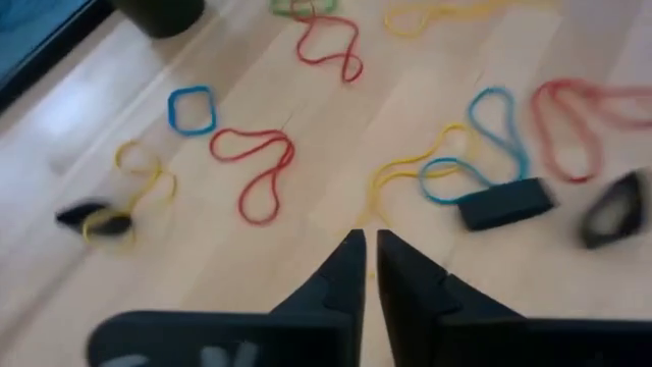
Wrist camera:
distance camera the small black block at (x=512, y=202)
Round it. 21 cm
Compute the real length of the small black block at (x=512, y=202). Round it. 5 cm
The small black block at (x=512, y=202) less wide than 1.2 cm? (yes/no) no
